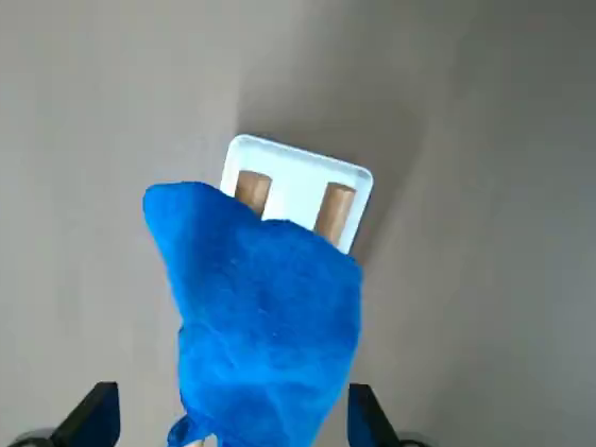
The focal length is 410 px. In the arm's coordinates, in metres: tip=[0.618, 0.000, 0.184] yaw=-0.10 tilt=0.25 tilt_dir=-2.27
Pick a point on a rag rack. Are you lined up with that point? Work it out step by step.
Rag rack: pixel (299, 173)
Spot straight below the gripper: (250, 349)
Offset right in the picture ≈ 0.010 m
Offset up in the picture ≈ 0.058 m
Picture right, in the arm's axes = (cos(yaw), sin(yaw)) = (cos(-0.10), sin(-0.10)) = (0.995, -0.100)
Picture up, in the arm's axes = (-sin(yaw), cos(yaw)) = (0.100, 0.995)
Move = offset right × picture right + offset up × picture up = 0.010 × (0.995, -0.100) + 0.058 × (0.100, 0.995) = (0.016, 0.057) m
Goal = tip + move = (0.618, 0.000) + (0.016, 0.057) = (0.634, 0.057) m
Length of the move = √(0.016² + 0.057²) = 0.059 m
Lined up (within 0.02 m)? 0.059 ≥ 0.02, so no
